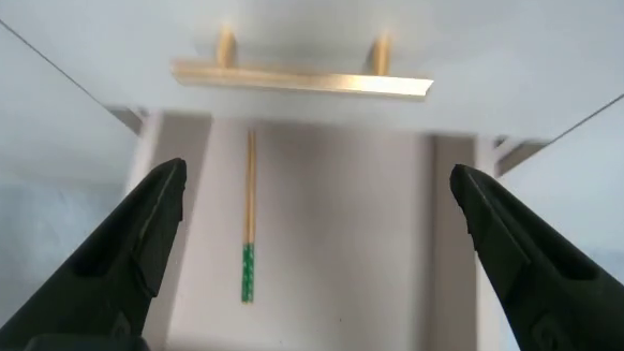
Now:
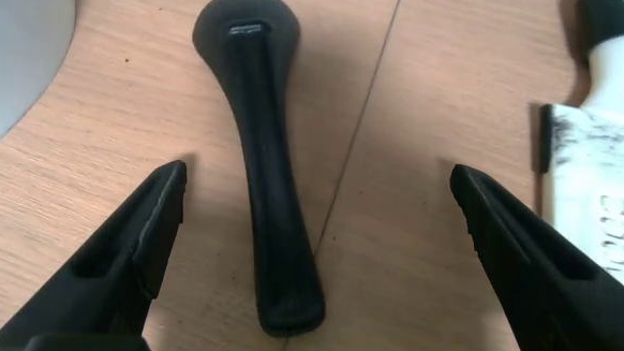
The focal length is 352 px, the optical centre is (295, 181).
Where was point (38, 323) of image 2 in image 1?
on the gripper
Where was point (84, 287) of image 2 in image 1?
on the gripper
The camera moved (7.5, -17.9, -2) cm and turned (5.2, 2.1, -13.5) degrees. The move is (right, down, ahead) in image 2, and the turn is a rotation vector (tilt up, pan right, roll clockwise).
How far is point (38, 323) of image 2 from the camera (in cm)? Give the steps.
Match in image 1: it moves with the camera, so can't triangulate
Depth ≈ 6.5 cm
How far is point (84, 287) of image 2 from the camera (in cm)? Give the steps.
Match in image 1: it moves with the camera, so can't triangulate
Depth ≈ 7.2 cm
